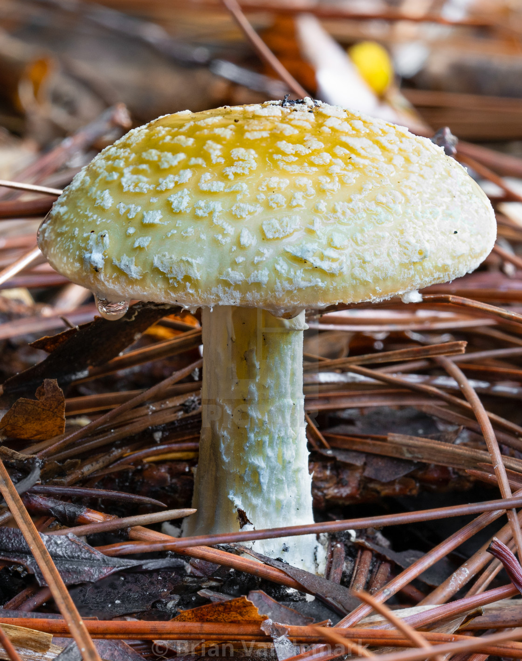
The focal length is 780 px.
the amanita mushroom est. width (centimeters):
6.6
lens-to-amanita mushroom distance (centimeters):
10.7
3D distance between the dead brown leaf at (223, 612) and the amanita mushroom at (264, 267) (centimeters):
5.1
